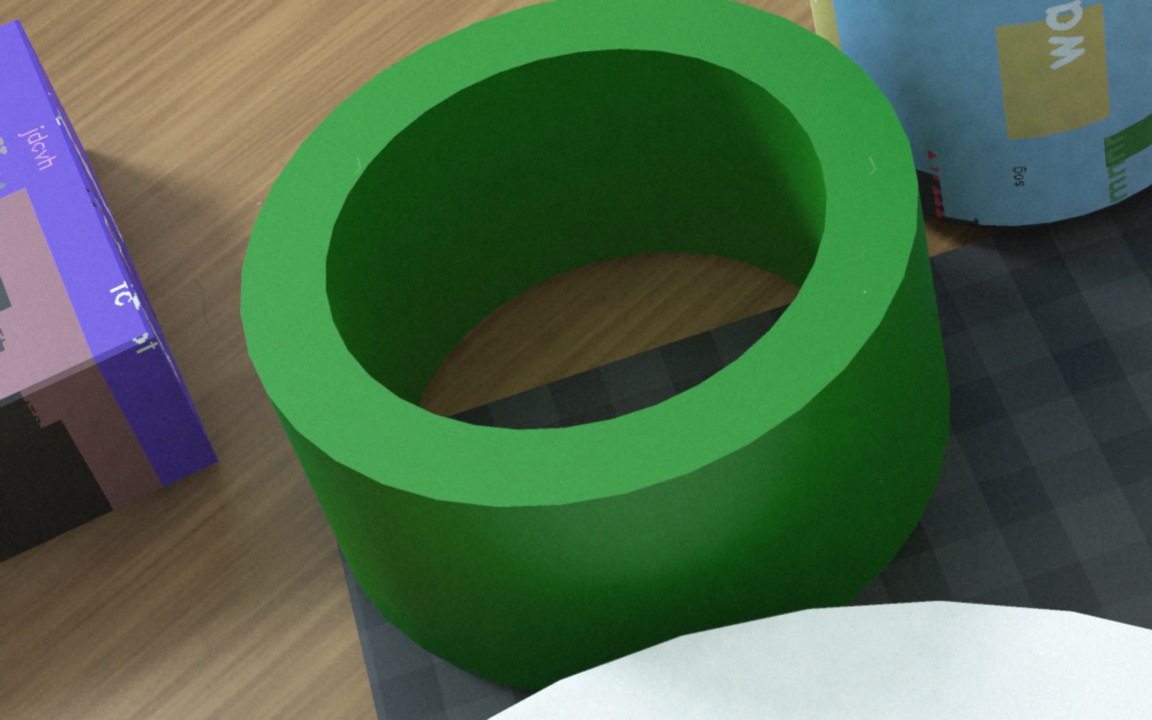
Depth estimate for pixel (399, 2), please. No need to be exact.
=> 50cm
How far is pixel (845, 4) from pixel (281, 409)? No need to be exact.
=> 11cm
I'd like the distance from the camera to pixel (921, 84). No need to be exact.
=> 40cm
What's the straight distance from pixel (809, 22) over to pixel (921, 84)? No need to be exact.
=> 7cm
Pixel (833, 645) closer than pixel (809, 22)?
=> yes
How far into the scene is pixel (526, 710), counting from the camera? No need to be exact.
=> 35cm
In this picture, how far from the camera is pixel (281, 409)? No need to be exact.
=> 37cm
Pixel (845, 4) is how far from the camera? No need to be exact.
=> 40cm
